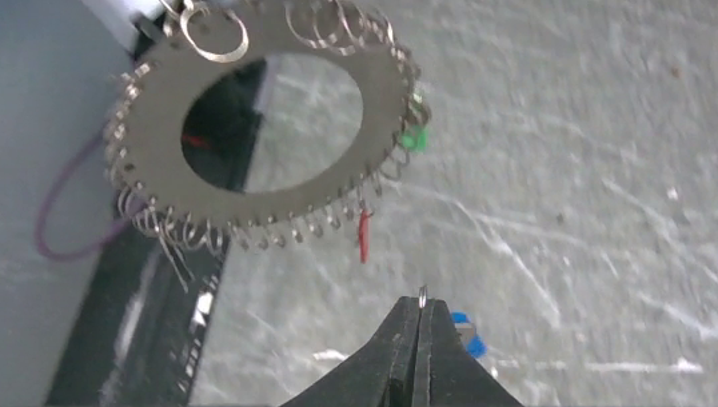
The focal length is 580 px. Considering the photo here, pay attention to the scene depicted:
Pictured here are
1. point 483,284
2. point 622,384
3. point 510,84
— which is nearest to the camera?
point 622,384

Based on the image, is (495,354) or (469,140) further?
(469,140)

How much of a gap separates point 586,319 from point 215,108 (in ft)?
1.373

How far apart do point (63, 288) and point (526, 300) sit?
42.8 centimetres

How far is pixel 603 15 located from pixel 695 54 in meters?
0.121

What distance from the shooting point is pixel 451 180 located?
1.928 feet

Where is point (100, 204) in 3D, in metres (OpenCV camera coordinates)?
(-0.257, 0.003, 0.626)

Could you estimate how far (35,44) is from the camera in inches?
30.82

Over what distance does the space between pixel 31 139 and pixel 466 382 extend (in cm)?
71.4

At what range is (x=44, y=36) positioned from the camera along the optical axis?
2.584 ft

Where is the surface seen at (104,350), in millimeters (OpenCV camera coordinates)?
(-219, 129, 533)

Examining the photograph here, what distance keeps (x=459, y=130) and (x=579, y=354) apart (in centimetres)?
27.0

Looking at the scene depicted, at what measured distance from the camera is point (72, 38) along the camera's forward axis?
78.0 cm

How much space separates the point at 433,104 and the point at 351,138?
9.9 centimetres

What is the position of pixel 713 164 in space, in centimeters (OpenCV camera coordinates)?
(36.4, -4.2, 55.3)

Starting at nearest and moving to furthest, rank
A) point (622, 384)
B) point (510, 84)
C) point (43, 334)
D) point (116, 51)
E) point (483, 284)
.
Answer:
point (622, 384)
point (483, 284)
point (43, 334)
point (510, 84)
point (116, 51)

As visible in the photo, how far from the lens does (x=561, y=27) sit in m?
0.691

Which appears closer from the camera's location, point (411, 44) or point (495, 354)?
point (495, 354)

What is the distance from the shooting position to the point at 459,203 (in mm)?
571

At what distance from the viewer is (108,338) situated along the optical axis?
539 millimetres

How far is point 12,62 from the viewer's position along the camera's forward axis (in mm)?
769

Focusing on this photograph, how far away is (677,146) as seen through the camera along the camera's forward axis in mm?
572

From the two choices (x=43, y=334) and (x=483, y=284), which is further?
(x=43, y=334)
